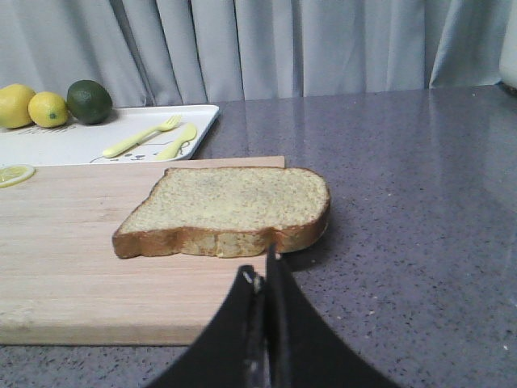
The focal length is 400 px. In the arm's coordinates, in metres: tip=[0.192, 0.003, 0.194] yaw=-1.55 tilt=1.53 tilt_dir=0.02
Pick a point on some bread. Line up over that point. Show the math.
Bread: pixel (223, 212)
Going straight down, the gripper lands: below the image
Gap right in the image ≈ -0.031 m
Gap up in the image ≈ 0.152 m
Image right, in the arm's axes = (cos(yaw), sin(yaw)) = (cos(-1.55), sin(-1.55)) = (0.021, -1.000)
Image up, in the arm's axes = (-sin(yaw), cos(yaw)) = (1.000, 0.021)
Move = gap right · image right + gap up · image up = -0.031 · (0.021, -1.000) + 0.152 · (1.000, 0.021) = (0.151, 0.034) m
New position = tip + move = (0.192, 0.003) + (0.151, 0.034) = (0.343, 0.037) m
Distance to move = √(0.151² + 0.034²) = 0.155 m
Lined up to begin with (within 0.02 m)? 0.155 ≥ 0.02, so no
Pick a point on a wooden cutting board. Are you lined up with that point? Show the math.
Wooden cutting board: pixel (69, 293)
Going straight down, the gripper lands: below the image
Gap right in the image ≈ -0.120 m
Gap up in the image ≈ 0.099 m
Image right, in the arm's axes = (cos(yaw), sin(yaw)) = (cos(-1.55), sin(-1.55)) = (0.021, -1.000)
Image up, in the arm's axes = (-sin(yaw), cos(yaw)) = (1.000, 0.021)
Move = gap right · image right + gap up · image up = -0.120 · (0.021, -1.000) + 0.099 · (1.000, 0.021) = (0.096, 0.122) m
New position = tip + move = (0.192, 0.003) + (0.096, 0.122) = (0.288, 0.125) m
Distance to move = √(0.096² + 0.122²) = 0.155 m
Lined up (within 0.02 m)? 0.155 ≥ 0.02, so no
